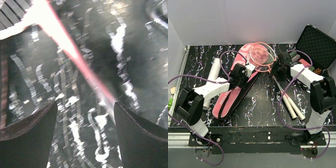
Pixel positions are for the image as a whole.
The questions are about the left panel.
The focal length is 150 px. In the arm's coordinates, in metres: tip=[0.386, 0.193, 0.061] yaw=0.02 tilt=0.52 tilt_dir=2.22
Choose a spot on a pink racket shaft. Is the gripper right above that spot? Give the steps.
Pink racket shaft: at (78, 59)
Where the gripper would land: (97, 86)
Offset right in the picture: about -0.023 m
Offset up in the picture: about 0.032 m
Picture right, in the arm's axes = (cos(yaw), sin(yaw)) = (cos(0.02), sin(0.02)) = (1.000, 0.020)
Picture up, in the arm's axes = (-sin(yaw), cos(yaw)) = (-0.020, 1.000)
Move = offset right * picture right + offset up * picture up = -0.023 * (1.000, 0.020) + 0.032 * (-0.020, 1.000) = (-0.024, 0.032) m
New position = tip + move = (0.386, 0.193) + (-0.024, 0.032) = (0.362, 0.225) m
Length of the move = sqrt((-0.024)^2 + 0.032^2) = 0.040 m
Lined up (within 0.02 m)? 0.040 >= 0.02, so no
